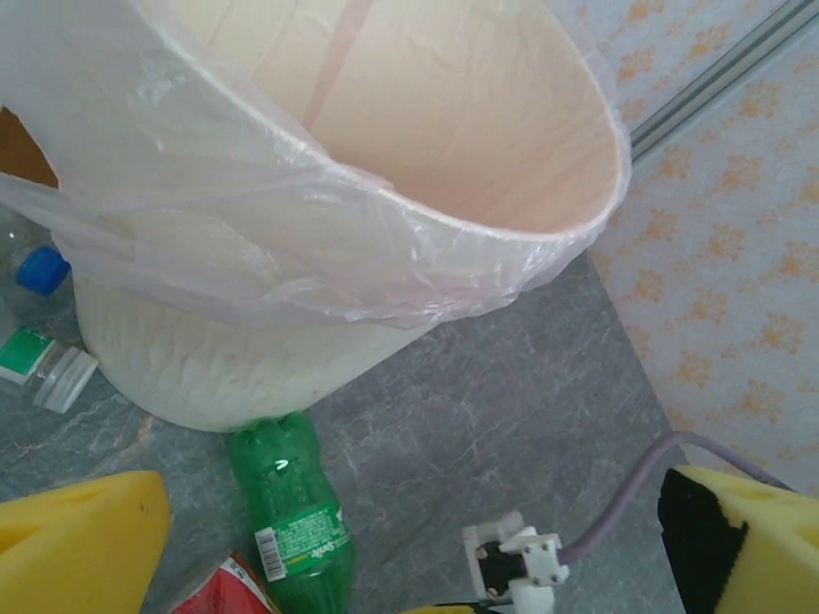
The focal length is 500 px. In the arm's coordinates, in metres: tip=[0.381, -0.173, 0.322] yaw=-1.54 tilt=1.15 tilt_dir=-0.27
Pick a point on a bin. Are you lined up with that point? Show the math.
Bin: pixel (305, 182)
Where the gripper would land if lowered vertically: (140, 602)
Offset right in the picture ≈ -0.026 m (as if seen from straight overhead; perspective puts the point's pixel right of the landing spot)
Offset up in the picture ≈ 0.081 m
Picture right, in the arm's axes = (cos(yaw), sin(yaw)) = (cos(-1.54), sin(-1.54)) = (0.031, -1.000)
Picture up, in the arm's axes = (-sin(yaw), cos(yaw)) = (1.000, 0.031)
Move = offset right * picture right + offset up * picture up = -0.026 * (0.031, -1.000) + 0.081 * (1.000, 0.031) = (0.080, 0.029) m
New position = tip + move = (0.381, -0.173) + (0.080, 0.029) = (0.461, -0.144) m
Length of the move = sqrt(0.080^2 + 0.029^2) = 0.085 m
Lined up (within 0.02 m)? 0.085 >= 0.02, so no
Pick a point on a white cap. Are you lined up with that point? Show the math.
White cap: pixel (67, 380)
Where the gripper would land if lowered vertically: (140, 602)
Offset right in the picture ≈ -0.081 m
Offset up in the picture ≈ 0.115 m
Picture right, in the arm's axes = (cos(yaw), sin(yaw)) = (cos(-1.54), sin(-1.54)) = (0.031, -1.000)
Picture up, in the arm's axes = (-sin(yaw), cos(yaw)) = (1.000, 0.031)
Move = offset right * picture right + offset up * picture up = -0.081 * (0.031, -1.000) + 0.115 * (1.000, 0.031) = (0.112, 0.085) m
New position = tip + move = (0.381, -0.173) + (0.112, 0.085) = (0.493, -0.088) m
Length of the move = sqrt(0.112^2 + 0.085^2) = 0.141 m
Lined up (within 0.02 m)? 0.141 >= 0.02, so no
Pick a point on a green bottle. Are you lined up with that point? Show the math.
Green bottle: pixel (302, 537)
Where the gripper would land if lowered vertically: (140, 602)
Offset right in the picture ≈ 0.076 m
Offset up in the picture ≈ 0.035 m
Picture right, in the arm's axes = (cos(yaw), sin(yaw)) = (cos(-1.54), sin(-1.54)) = (0.031, -1.000)
Picture up, in the arm's axes = (-sin(yaw), cos(yaw)) = (1.000, 0.031)
Move = offset right * picture right + offset up * picture up = 0.076 * (0.031, -1.000) + 0.035 * (1.000, 0.031) = (0.037, -0.075) m
New position = tip + move = (0.381, -0.173) + (0.037, -0.075) = (0.418, -0.248) m
Length of the move = sqrt(0.037^2 + (-0.075)^2) = 0.084 m
Lined up (within 0.02 m)? 0.084 >= 0.02, so no
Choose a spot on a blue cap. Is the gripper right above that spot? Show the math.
Blue cap: pixel (41, 274)
Where the gripper would land if lowered vertically: (140, 602)
Offset right in the picture ≈ -0.118 m
Offset up in the picture ≈ 0.183 m
Picture right, in the arm's axes = (cos(yaw), sin(yaw)) = (cos(-1.54), sin(-1.54)) = (0.031, -1.000)
Picture up, in the arm's axes = (-sin(yaw), cos(yaw)) = (1.000, 0.031)
Move = offset right * picture right + offset up * picture up = -0.118 * (0.031, -1.000) + 0.183 * (1.000, 0.031) = (0.179, 0.124) m
New position = tip + move = (0.381, -0.173) + (0.179, 0.124) = (0.560, -0.049) m
Length of the move = sqrt(0.179^2 + 0.124^2) = 0.218 m
Lined up (within 0.02 m)? 0.218 >= 0.02, so no
